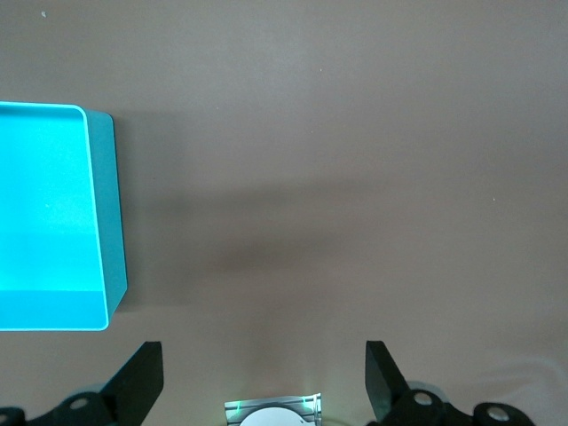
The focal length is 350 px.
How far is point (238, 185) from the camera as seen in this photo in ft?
1.654

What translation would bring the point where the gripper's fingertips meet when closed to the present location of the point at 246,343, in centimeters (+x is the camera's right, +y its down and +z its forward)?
(-6.0, 15.8, 42.9)

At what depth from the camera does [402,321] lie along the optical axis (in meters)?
0.601

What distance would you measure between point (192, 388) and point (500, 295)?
0.573 meters

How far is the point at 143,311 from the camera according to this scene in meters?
0.558

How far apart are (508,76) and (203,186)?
461 millimetres

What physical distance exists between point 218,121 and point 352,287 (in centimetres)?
33.8

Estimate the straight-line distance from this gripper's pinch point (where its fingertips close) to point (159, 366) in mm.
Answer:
48

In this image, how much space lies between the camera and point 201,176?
49.5 centimetres

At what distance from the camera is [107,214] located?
453mm

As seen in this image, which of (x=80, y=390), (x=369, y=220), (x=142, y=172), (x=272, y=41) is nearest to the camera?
(x=272, y=41)

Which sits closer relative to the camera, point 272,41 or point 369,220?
point 272,41

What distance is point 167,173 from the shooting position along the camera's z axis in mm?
490

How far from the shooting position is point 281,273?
21.90 inches

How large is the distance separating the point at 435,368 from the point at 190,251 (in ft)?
1.631

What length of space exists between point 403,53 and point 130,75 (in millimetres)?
365

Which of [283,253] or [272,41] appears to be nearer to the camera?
[272,41]

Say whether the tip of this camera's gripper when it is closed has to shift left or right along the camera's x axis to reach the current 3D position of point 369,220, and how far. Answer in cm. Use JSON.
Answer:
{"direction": "right", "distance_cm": 14.0}

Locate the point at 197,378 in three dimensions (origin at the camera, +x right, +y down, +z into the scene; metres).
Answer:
(-0.159, 0.288, 0.609)

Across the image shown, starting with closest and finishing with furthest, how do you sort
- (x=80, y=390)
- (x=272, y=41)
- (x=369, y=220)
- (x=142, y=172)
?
(x=272, y=41), (x=142, y=172), (x=369, y=220), (x=80, y=390)

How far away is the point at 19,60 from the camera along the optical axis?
433mm

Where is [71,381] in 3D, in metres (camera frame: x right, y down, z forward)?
(-0.373, 0.285, 0.590)

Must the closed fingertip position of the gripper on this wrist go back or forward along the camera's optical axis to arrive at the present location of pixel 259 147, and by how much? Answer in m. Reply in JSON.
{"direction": "forward", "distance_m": 0.324}

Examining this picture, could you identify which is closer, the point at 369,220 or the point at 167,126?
the point at 167,126

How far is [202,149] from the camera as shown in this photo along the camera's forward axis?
48.2cm

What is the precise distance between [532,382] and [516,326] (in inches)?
5.73

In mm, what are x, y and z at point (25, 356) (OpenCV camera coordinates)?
(-436, 233, 569)
